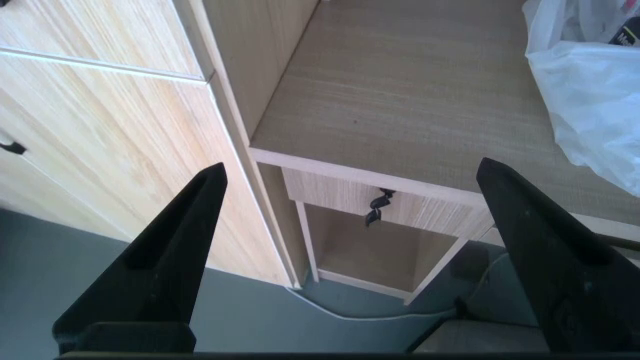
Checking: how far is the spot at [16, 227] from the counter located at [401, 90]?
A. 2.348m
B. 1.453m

B.

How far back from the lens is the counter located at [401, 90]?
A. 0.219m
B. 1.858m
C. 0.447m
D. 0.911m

C.

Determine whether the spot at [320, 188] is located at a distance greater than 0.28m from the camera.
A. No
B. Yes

B.

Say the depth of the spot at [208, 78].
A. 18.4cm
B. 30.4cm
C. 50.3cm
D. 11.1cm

B.

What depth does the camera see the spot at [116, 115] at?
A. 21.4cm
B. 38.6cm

B.

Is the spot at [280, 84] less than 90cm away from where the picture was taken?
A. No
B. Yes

B.

